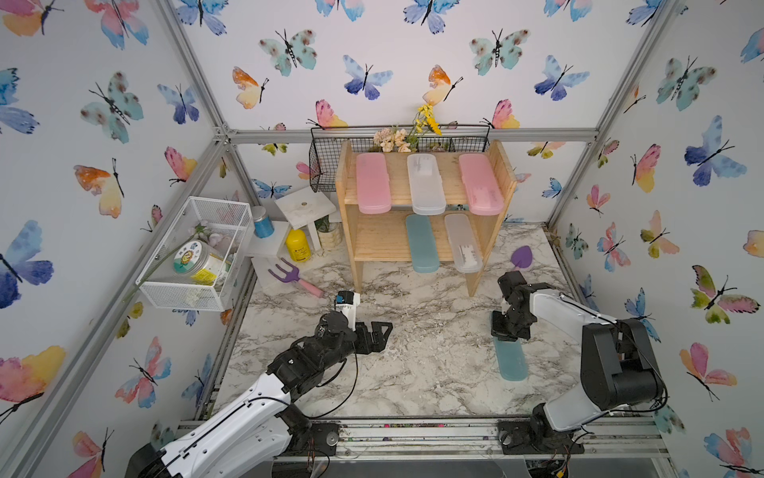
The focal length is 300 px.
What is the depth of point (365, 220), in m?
0.95
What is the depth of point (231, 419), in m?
0.47
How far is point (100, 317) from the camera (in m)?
0.54
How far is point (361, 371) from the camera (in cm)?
86.4
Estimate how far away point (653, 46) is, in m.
0.76
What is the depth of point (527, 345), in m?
0.91
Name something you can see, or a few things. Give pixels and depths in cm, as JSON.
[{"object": "artificial flowers bunch", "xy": [388, 140], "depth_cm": 83.9}, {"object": "blue glitter jar", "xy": [264, 226], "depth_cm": 96.2}, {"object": "small potted plant", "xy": [330, 234], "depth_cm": 108.4}, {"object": "black wire basket", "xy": [326, 144], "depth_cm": 95.8}, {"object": "round colourful tin", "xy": [192, 256], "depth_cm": 64.4}, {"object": "white step block", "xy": [262, 251], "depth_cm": 96.7}]
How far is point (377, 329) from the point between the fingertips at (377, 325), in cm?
9.9
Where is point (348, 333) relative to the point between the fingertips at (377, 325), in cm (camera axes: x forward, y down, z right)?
-18.3, -2.7, -4.8
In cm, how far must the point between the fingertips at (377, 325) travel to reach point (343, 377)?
21.0
